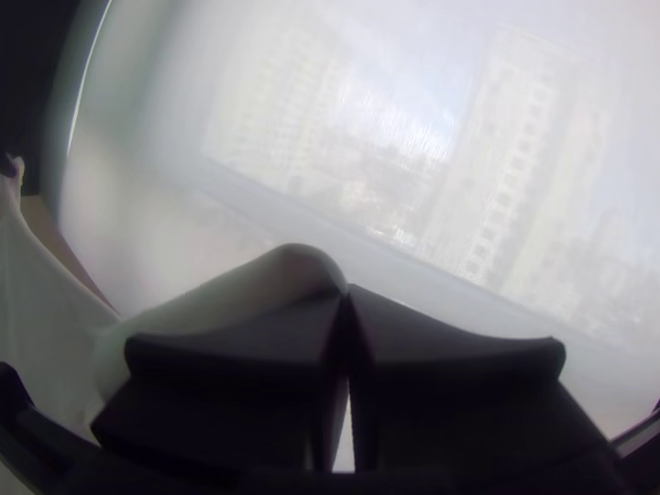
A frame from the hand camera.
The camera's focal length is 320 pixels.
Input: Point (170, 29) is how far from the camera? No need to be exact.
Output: I'd estimate 513 millimeters.
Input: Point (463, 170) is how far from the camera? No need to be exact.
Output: I'd estimate 374 millimeters.
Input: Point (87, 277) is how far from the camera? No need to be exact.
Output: I'd estimate 421 millimeters.
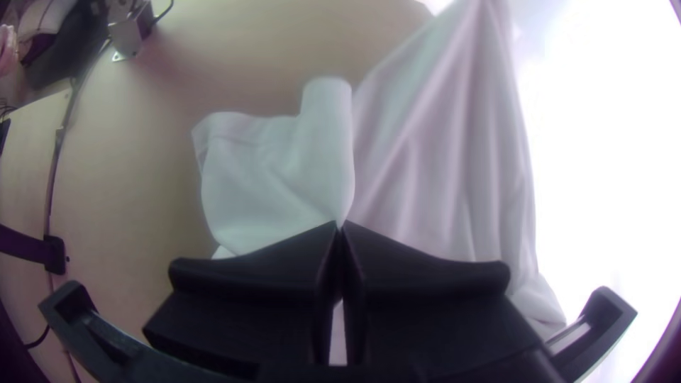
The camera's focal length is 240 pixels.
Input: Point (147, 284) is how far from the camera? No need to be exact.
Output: I'd estimate 158 millimeters.
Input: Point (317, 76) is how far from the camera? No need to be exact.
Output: I'd estimate 322 millimeters.
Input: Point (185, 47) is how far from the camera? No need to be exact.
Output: I'd estimate 277 millimeters.
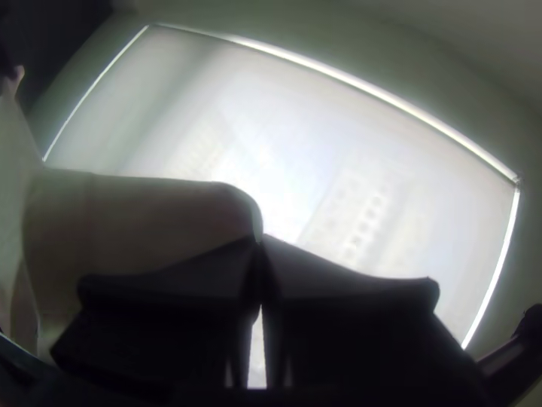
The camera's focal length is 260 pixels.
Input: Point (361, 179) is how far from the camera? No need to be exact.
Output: I'd estimate 730 millimeters.
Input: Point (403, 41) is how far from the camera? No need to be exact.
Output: I'd estimate 806 millimeters.
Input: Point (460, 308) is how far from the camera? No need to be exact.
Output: I'd estimate 592 millimeters.
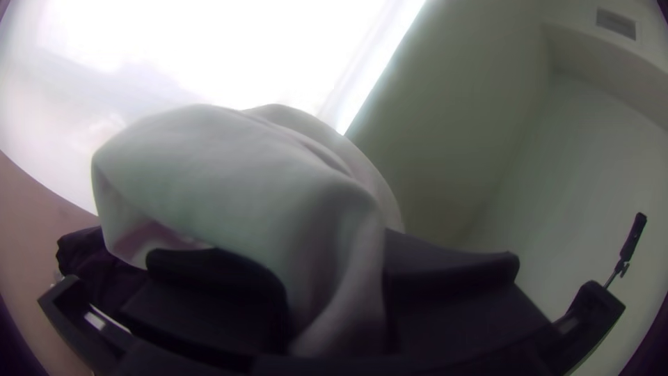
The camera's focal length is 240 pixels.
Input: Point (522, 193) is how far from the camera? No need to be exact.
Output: I'd estimate 840 millimeters.
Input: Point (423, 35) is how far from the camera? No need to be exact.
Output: I'd estimate 526 millimeters.
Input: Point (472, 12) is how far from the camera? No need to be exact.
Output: I'd estimate 527 millimeters.
